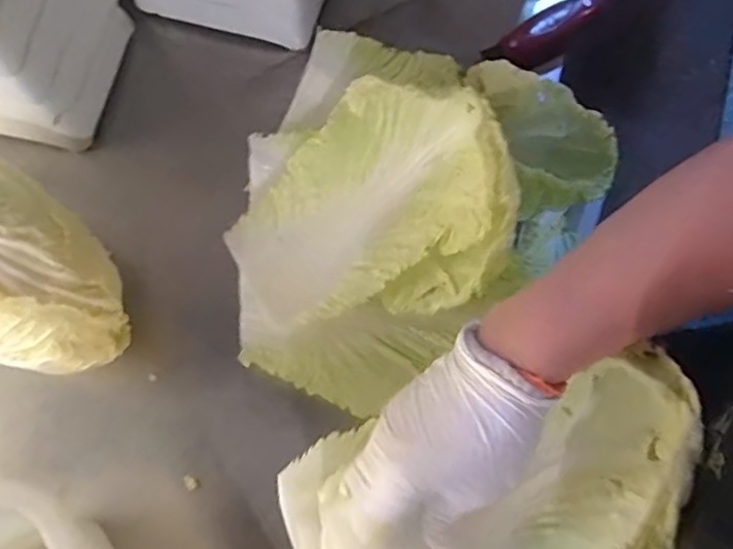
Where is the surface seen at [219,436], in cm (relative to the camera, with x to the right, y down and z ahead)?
(-10.8, 11.9, 46.4)

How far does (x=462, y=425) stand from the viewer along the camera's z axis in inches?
11.87

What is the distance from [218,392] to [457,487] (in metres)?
0.23

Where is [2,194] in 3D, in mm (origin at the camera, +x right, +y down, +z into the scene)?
(-241, -53, 417)

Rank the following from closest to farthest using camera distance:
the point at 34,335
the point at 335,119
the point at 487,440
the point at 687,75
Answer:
1. the point at 487,440
2. the point at 34,335
3. the point at 335,119
4. the point at 687,75

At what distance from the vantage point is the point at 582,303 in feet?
0.99

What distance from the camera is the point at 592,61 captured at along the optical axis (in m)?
1.30

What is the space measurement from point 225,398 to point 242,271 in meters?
0.10

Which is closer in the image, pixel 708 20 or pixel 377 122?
pixel 377 122

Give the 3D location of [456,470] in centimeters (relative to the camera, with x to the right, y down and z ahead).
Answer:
(4.3, 9.4, 30.2)

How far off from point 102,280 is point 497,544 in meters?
0.30

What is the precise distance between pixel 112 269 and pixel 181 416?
118mm

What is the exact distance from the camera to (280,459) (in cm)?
46.3

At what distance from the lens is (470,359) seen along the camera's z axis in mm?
310

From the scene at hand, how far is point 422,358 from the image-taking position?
0.47 m

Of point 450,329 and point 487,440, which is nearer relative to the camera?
point 487,440

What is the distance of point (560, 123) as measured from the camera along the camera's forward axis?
47.4 centimetres

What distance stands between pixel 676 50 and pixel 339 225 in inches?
45.12

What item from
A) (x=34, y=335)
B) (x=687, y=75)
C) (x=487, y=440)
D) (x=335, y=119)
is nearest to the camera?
(x=487, y=440)

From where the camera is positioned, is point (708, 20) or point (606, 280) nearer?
point (606, 280)

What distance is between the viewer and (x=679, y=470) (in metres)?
0.31

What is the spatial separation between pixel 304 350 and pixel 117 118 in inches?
10.42

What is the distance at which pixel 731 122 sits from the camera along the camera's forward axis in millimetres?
1296
